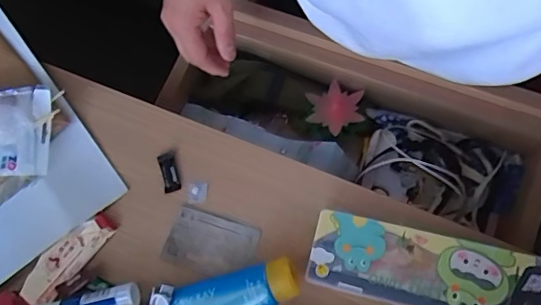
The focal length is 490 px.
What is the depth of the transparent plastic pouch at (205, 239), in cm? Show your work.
Endpoints: (170, 230), (253, 258)
Real size ≈ 8.9 cm
Size in pixels = √((253 − 170)² + (258 − 230)²) = 88 px
Depth = focal length × real size ÷ size in pixels = 490 × 8.9 ÷ 88 = 49.6 cm
